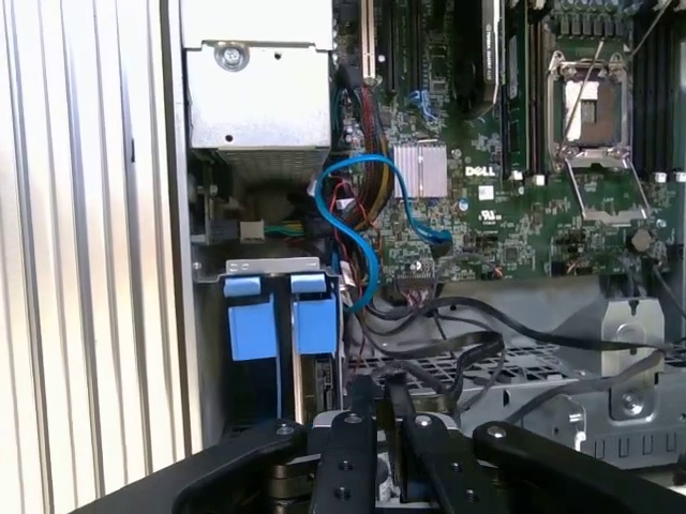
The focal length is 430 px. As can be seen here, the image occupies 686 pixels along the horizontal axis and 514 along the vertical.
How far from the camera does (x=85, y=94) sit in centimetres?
32.8

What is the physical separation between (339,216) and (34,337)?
25.8 cm

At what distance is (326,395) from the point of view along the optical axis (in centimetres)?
21.5

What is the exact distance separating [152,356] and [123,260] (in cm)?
8.1

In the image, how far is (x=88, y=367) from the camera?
1.105ft

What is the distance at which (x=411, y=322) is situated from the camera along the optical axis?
1.197 ft

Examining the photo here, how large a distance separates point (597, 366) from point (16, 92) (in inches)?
18.71

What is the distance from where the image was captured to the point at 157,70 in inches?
13.22

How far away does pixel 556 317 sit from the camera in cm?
38.9

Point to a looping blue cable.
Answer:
(359, 241)

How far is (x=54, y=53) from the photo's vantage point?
1.060ft

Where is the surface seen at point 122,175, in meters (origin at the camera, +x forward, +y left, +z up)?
(0.336, 0.175, 0.070)

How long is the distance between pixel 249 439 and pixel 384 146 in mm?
215

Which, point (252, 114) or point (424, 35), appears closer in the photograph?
point (252, 114)

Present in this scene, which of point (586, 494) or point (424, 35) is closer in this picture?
point (586, 494)

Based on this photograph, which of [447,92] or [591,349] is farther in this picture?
[447,92]

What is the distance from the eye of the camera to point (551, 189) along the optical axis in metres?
0.368

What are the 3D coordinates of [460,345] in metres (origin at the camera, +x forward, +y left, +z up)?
(0.370, -0.103, -0.072)
